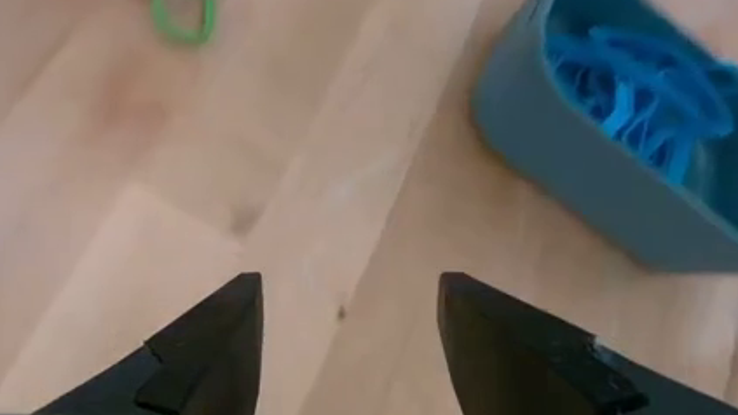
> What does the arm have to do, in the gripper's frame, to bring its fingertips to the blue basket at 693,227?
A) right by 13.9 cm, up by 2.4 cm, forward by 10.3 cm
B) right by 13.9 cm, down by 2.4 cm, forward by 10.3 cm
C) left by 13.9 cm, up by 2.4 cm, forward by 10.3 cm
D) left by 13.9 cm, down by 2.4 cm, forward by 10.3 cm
B) right by 13.9 cm, down by 2.4 cm, forward by 10.3 cm
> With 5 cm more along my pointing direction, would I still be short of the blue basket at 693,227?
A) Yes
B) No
A) Yes
